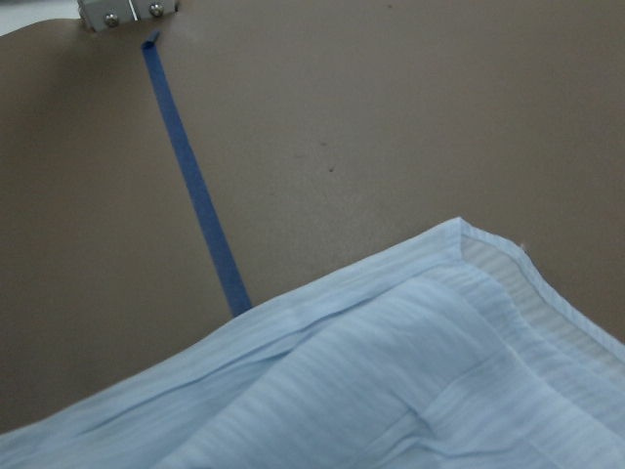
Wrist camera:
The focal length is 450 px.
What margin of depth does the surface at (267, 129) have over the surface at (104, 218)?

Estimated 0.038m.

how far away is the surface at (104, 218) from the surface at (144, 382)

It comes to 0.097m.

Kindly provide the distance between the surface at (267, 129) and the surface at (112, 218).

0.103m or so.

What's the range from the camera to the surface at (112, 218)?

0.241m, roughly.

